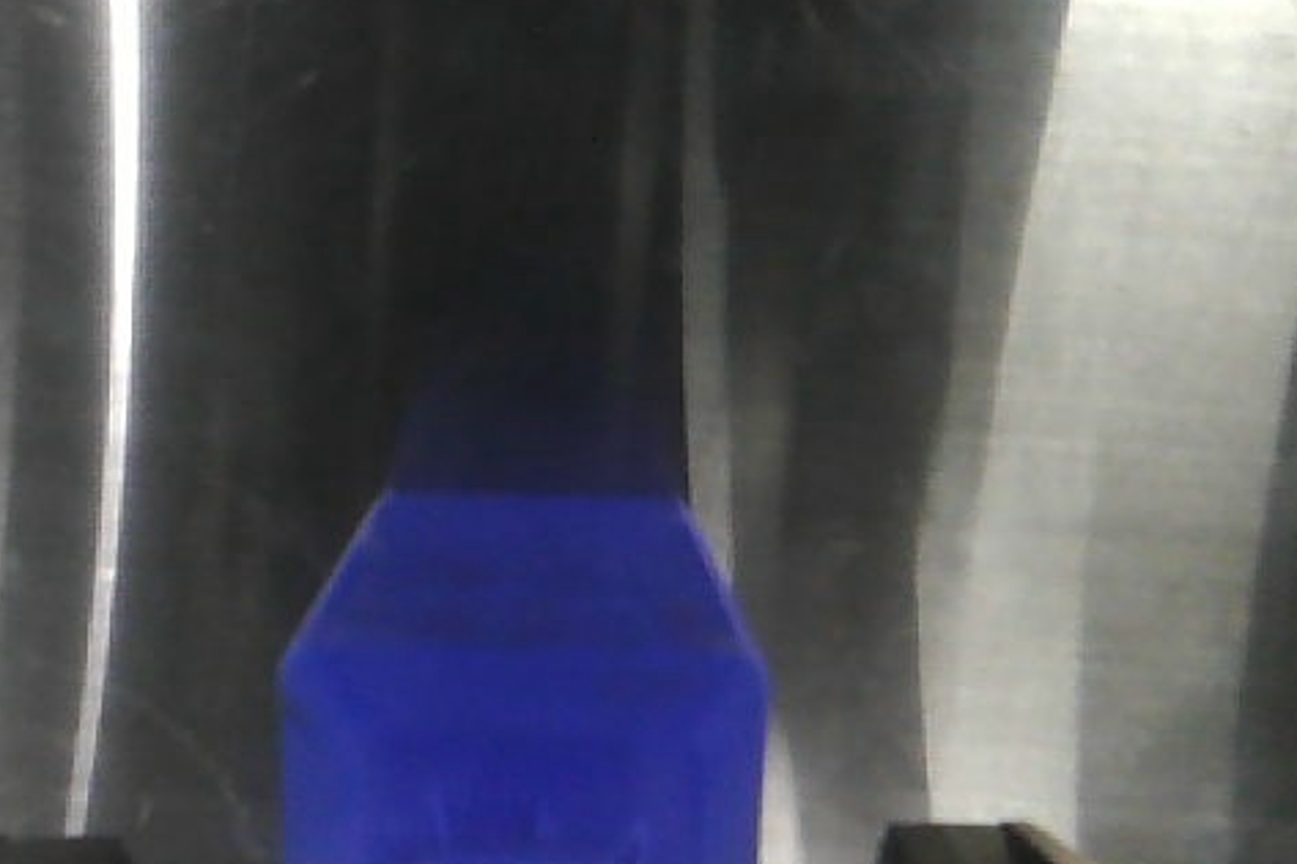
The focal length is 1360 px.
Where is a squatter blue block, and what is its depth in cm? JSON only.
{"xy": [525, 681], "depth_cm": 11.1}
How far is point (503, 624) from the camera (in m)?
0.12
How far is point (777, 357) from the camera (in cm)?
18.1
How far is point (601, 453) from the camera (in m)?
0.18
